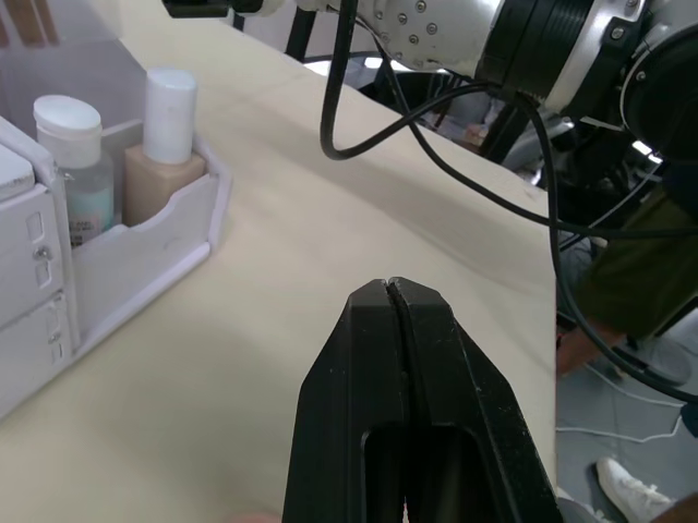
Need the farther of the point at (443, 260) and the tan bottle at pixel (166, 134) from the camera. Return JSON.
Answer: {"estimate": "point at (443, 260)"}
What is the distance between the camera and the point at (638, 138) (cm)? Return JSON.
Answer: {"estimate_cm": 22.2}
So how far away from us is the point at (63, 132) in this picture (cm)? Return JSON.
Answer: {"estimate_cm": 16.7}
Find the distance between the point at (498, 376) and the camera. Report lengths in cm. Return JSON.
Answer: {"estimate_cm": 6.7}
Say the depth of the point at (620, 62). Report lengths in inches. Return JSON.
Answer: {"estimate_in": 8.3}
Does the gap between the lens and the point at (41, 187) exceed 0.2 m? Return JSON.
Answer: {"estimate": false}
